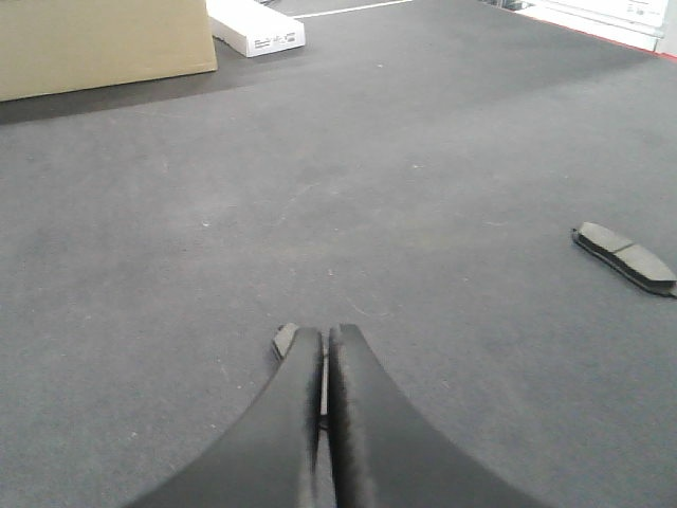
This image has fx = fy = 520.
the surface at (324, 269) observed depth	51 cm.
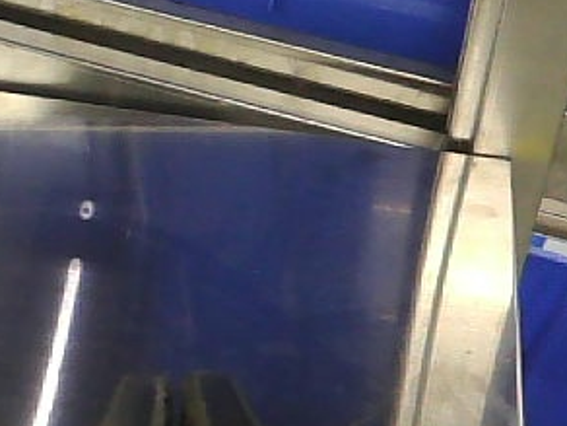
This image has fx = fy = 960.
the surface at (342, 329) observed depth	48 cm.
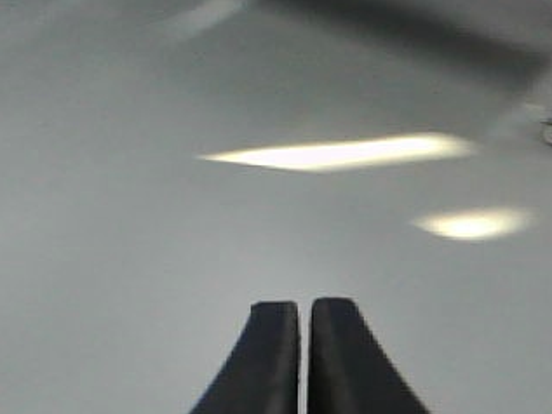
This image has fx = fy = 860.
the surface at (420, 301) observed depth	163 cm.
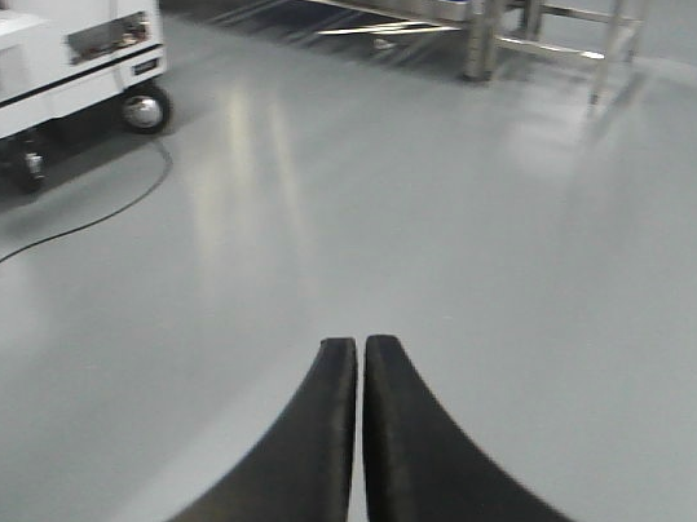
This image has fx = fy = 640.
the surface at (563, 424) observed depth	135 cm.
